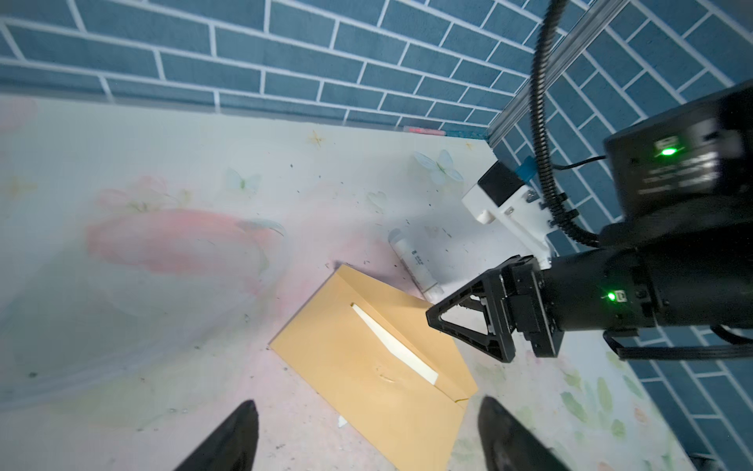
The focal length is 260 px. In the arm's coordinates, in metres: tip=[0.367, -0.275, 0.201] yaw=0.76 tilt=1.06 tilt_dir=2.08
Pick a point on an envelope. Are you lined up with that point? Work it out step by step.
Envelope: pixel (404, 413)
Spot straight below the gripper: (279, 423)
Offset right in the picture ≈ 0.133 m
Offset up in the picture ≈ 0.008 m
Picture right, in the arm's axes = (cos(yaw), sin(yaw)) = (cos(0.76), sin(0.76)) = (0.725, 0.689)
Picture up, in the arm's axes = (-sin(yaw), cos(yaw)) = (-0.689, 0.725)
Move = offset right × picture right + offset up × picture up = 0.133 × (0.725, 0.689) + 0.008 × (-0.689, 0.725) = (0.091, 0.097) m
Target = tip + move = (0.367, -0.275) + (0.091, 0.097) = (0.458, -0.178) m
Length of the move = √(0.091² + 0.097²) = 0.133 m
Lined up (within 0.02 m)? 0.133 ≥ 0.02, so no
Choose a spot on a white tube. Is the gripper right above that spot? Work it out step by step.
White tube: pixel (430, 288)
Spot straight below the gripper: (279, 423)
Offset right in the picture ≈ 0.171 m
Offset up in the picture ≈ 0.145 m
Picture right, in the arm's axes = (cos(yaw), sin(yaw)) = (cos(0.76), sin(0.76)) = (0.725, 0.689)
Picture up, in the arm's axes = (-sin(yaw), cos(yaw)) = (-0.689, 0.725)
Move = offset right × picture right + offset up × picture up = 0.171 × (0.725, 0.689) + 0.145 × (-0.689, 0.725) = (0.024, 0.223) m
Target = tip + move = (0.367, -0.275) + (0.024, 0.223) = (0.391, -0.052) m
Length of the move = √(0.024² + 0.223²) = 0.224 m
Lined up (within 0.02 m)? 0.224 ≥ 0.02, so no
